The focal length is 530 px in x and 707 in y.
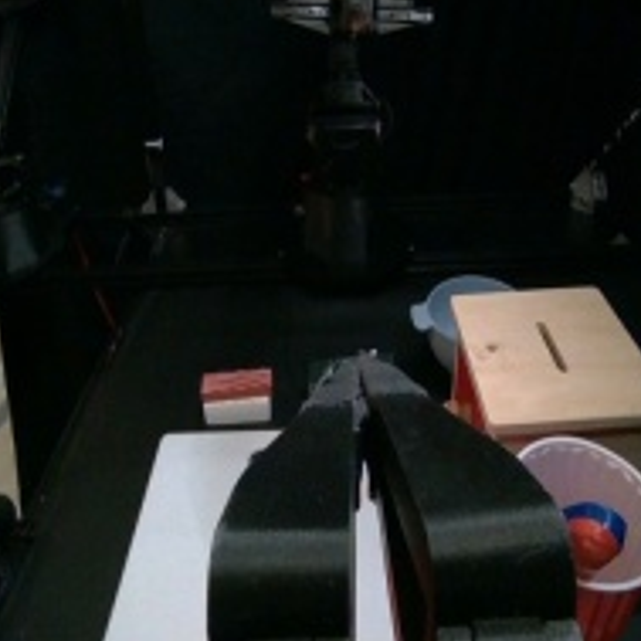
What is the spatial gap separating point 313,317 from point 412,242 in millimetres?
209

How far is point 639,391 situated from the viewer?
1.385 ft

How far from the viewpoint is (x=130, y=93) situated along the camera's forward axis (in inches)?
35.66

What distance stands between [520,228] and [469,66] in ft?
0.711

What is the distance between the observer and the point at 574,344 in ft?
1.544

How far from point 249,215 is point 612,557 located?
711 mm

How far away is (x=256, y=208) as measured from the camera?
92.8 cm

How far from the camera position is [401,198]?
3.095 ft

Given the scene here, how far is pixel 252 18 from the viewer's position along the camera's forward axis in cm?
82.2

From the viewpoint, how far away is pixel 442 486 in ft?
0.267

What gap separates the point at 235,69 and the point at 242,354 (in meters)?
0.378

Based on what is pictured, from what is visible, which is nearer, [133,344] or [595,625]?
[595,625]

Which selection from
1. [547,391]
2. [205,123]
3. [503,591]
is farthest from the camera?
[205,123]

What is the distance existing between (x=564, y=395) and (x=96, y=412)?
487 mm

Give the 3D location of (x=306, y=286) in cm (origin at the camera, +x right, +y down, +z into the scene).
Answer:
(-2.0, -3.7, 78.5)

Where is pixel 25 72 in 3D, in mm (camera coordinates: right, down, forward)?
(-419, -264, 760)

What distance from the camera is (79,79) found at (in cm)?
84.4

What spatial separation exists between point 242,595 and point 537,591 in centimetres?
3.9

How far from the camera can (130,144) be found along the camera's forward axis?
92.3 cm

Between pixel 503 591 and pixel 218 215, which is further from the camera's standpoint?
pixel 218 215

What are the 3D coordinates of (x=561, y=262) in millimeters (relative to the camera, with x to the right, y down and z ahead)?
(364, -65, 792)

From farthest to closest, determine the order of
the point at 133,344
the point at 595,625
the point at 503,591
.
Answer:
the point at 133,344, the point at 595,625, the point at 503,591
